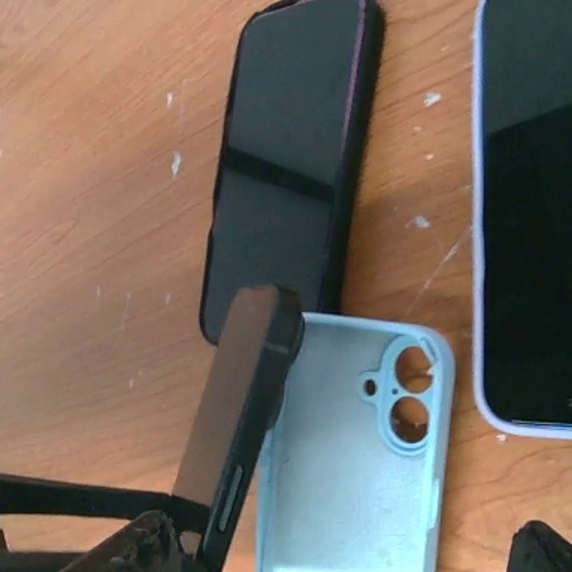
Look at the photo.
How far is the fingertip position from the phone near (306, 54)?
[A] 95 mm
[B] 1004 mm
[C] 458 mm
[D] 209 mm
D
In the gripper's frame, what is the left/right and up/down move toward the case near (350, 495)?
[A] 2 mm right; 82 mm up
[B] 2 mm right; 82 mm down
B
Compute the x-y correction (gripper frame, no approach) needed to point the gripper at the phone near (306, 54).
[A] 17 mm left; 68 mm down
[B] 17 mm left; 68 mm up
B
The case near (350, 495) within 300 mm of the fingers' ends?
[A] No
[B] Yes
B
